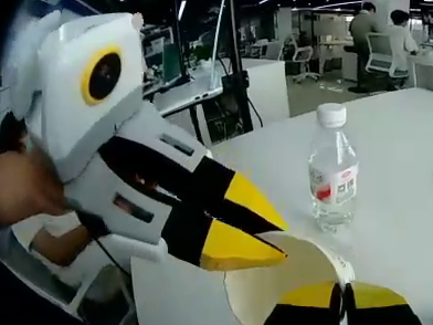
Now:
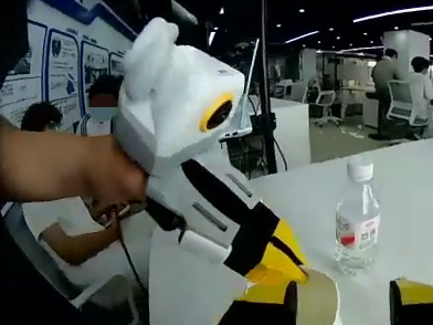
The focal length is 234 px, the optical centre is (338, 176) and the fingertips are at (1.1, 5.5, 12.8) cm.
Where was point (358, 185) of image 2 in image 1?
[330, 132]
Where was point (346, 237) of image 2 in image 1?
[321, 190]
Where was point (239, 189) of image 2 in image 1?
[175, 151]
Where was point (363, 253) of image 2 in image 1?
[342, 207]
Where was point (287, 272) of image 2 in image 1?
[247, 255]
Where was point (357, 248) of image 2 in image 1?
[334, 201]
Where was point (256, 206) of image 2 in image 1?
[200, 165]
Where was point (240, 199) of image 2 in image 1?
[176, 163]
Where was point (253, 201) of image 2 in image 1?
[195, 160]
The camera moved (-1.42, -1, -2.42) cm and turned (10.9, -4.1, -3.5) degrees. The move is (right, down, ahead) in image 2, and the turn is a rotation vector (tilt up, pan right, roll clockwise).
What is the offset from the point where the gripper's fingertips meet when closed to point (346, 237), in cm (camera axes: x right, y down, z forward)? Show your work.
Same point in image 1: (321, 190)
Lens distortion: small
With the camera's turn undone = (321, 190) rotated by (-10.9, 4.1, 3.5) degrees = (335, 235)
Disparity in x = 335 - 346 = -11 px
Pixels from centre = 335 - 338 = -3 px
Depth = (focal length * move right - pixels from centre * move ahead) / disparity = (234 * (-1.42) - (-3) * (-2.42)) / (-11) = (-332.28 - 7.26) / (-11) = -339.54 / (-11) = 30.9 cm
Right of the camera ≈ 1.1 cm
Down from the camera ≈ 8.2 cm
Offset = (right, down, depth) - fingertips = (1.1, 8.2, 30.9) - (1.1, 5.5, 12.8) = (0.0, 2.7, 18.1) cm
Would closing now pinch that exact spot? no
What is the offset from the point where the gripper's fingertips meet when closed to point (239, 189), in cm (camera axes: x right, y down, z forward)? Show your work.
Same point in image 1: (175, 151)
Lens distortion: too large to triangulate
Depth ≈ 16.3 cm
Right of the camera ≈ -7.4 cm
Down from the camera ≈ 1.0 cm
Offset = (right, down, depth) - fingertips = (-7.4, 1.0, 16.3) - (1.1, 5.5, 12.8) = (-8.5, -4.5, 3.5) cm
Would closing now pinch that exact spot? no
